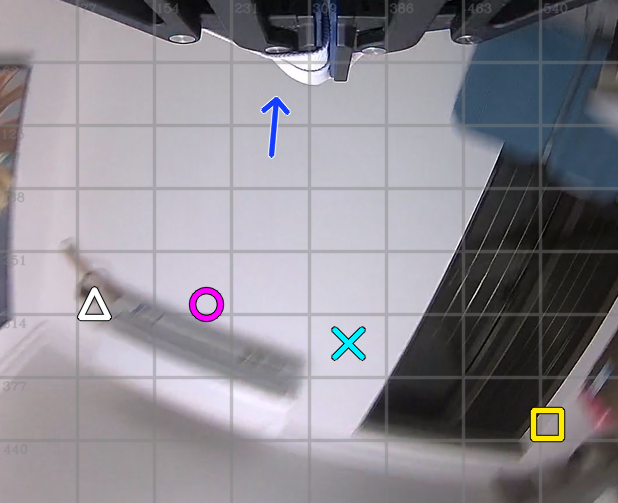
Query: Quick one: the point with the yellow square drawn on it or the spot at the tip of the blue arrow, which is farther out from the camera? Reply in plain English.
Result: Farther: the point with the yellow square drawn on it
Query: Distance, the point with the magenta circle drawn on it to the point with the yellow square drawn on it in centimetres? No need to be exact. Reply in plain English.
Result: Around 180 cm.
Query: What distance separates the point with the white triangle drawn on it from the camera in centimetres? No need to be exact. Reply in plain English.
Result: That's 179 cm.
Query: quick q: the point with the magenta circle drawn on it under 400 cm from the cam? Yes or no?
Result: yes
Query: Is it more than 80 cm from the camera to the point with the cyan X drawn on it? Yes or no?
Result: yes
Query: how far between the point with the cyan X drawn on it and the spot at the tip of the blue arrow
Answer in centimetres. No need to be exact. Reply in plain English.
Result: The distance is about 99 cm.
